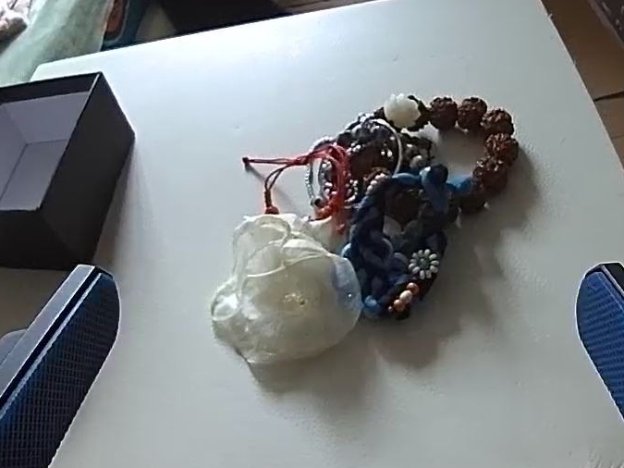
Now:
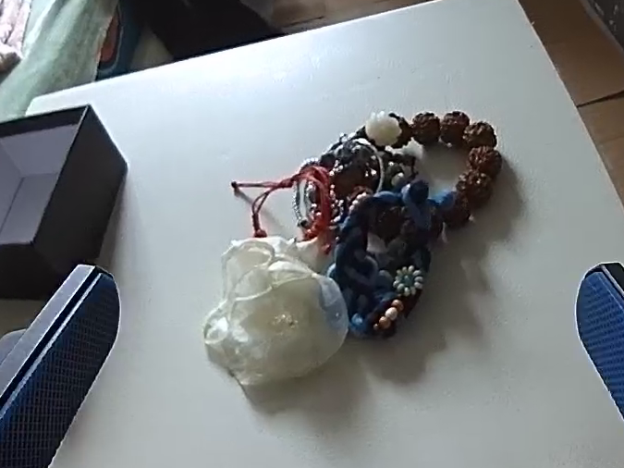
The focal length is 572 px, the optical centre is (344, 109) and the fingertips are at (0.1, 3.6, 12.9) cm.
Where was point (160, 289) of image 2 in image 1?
[167, 263]
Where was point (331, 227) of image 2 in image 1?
[346, 207]
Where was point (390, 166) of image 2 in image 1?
[408, 148]
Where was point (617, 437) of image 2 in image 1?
[619, 434]
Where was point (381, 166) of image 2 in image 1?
[399, 148]
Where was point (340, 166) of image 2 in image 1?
[358, 145]
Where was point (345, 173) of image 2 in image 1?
[362, 153]
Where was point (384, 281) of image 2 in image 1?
[399, 263]
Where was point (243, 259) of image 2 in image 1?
[256, 235]
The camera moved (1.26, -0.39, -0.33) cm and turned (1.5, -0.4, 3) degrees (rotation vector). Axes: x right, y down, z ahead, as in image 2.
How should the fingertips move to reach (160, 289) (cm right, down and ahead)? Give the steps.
In image 1: (167, 263)
Lens distortion: too large to triangulate
Estimated depth ≈ 29.9 cm
Right of the camera ≈ -10.4 cm
Down from the camera ≈ 10.1 cm
Offset = (right, down, depth) − fingertips = (-10.4, 10.1, 29.9) − (0.1, 3.6, 12.9) = (-10.5, 6.5, 17.0) cm
Is that point where the fingertips would close? no
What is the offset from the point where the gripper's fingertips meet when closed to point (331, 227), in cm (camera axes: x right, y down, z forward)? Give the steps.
In image 1: (346, 207)
Lens distortion: small
Corrected for the turn = (346, 207) rotated by (-1.5, 0.4, -3) degrees = (356, 222)
Disparity in x = 356 − 331 = 25 px
Pixels from centre = 356 − 344 = 12 px
Depth = (focal length × move right − pixels from centre × move ahead) ÷ disparity = (572 × 1.26 − 12 × (-0.33)) ÷ 25 = (720.72 − (-3.96)) ÷ 25 = 724.68 ÷ 25 = 29.0 cm
Right of the camera = (x − centre x) × depth ÷ focal length = (331 − 344) × 29.0 ÷ 572 = -0.7 cm
Down from the camera = (y − centre y) × depth ÷ focal length = (227 − 109) × 29.0 ÷ 572 = 6.0 cm
Offset = (right, down, depth) − fingertips = (-0.7, 6.0, 29.0) − (0.1, 3.6, 12.9) = (-0.8, 2.4, 16.1) cm
Is that point where the fingertips would close? no
